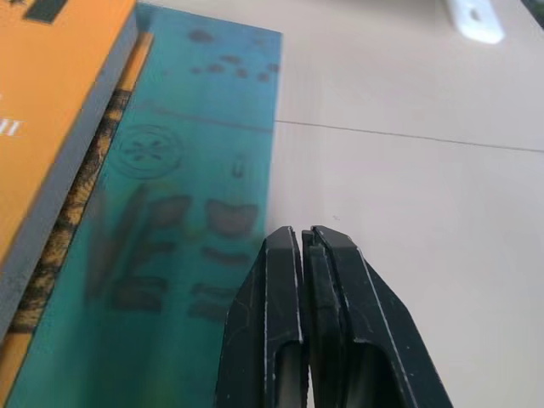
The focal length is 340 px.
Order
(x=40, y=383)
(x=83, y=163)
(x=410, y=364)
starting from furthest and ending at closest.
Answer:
(x=83, y=163) → (x=40, y=383) → (x=410, y=364)

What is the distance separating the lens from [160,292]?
3.78 inches

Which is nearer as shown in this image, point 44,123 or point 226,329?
point 226,329

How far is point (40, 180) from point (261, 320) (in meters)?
0.072

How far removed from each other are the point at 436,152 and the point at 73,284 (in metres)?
0.205

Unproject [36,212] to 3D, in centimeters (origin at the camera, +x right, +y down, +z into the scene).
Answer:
(-6.2, 0.3, 8.8)

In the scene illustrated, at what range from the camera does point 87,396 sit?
0.080 metres

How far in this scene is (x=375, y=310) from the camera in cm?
6.2

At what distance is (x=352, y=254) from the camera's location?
7.4cm

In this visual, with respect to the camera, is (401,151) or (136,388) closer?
(136,388)

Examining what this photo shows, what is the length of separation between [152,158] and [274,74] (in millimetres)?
75

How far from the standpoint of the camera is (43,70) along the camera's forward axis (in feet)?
0.359

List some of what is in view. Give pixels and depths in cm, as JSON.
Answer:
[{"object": "thinner teal book", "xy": [178, 212], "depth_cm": 11.1}]

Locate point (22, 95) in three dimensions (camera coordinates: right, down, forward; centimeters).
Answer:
(-7.6, -3.3, 10.3)

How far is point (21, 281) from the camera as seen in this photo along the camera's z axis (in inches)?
3.38

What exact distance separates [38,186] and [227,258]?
0.184 feet

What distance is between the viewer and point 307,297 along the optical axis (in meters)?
0.068

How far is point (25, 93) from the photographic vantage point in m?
0.103
